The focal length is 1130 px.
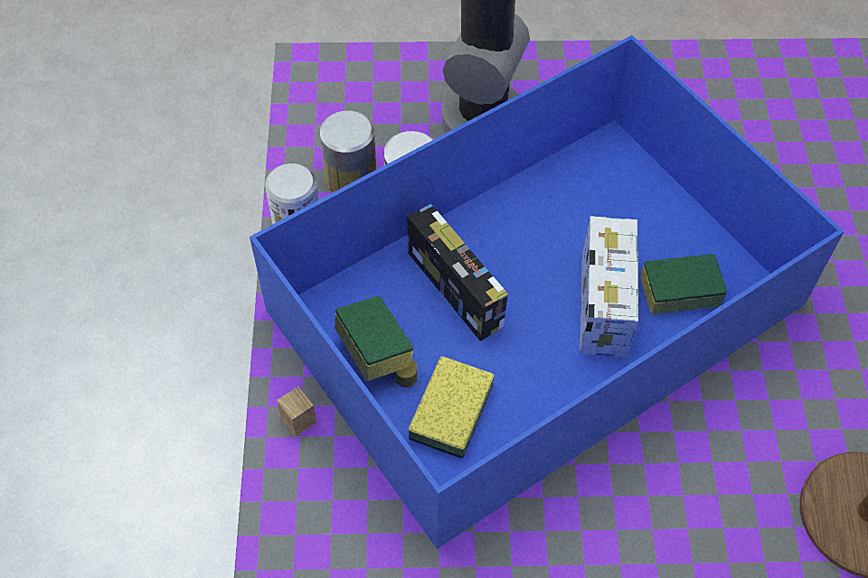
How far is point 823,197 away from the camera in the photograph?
1618 millimetres

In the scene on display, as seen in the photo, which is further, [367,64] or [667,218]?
[367,64]

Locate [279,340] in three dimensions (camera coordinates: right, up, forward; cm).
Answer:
(-20.2, -6.7, 148.5)

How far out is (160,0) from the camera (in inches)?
110.84

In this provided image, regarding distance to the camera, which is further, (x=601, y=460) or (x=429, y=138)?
(x=429, y=138)

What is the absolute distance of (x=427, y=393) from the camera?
1.409 m

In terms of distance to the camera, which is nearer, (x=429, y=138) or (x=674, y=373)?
(x=674, y=373)

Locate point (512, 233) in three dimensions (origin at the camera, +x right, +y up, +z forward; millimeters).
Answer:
(109, 77, 1577)

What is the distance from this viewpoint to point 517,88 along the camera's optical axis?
172.7 centimetres

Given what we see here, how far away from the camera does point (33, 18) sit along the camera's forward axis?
2779mm

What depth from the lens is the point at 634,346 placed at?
4.858 feet

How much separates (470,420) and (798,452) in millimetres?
409

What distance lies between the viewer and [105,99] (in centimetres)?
263.8

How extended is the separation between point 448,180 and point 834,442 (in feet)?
1.966

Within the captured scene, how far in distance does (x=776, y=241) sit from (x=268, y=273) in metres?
0.665

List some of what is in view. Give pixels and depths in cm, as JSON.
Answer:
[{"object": "can", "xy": [347, 148], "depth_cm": 151.9}, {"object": "sponge", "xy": [683, 284], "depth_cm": 149.0}]

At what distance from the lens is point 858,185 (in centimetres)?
163.0

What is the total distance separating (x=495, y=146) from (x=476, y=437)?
0.403 meters
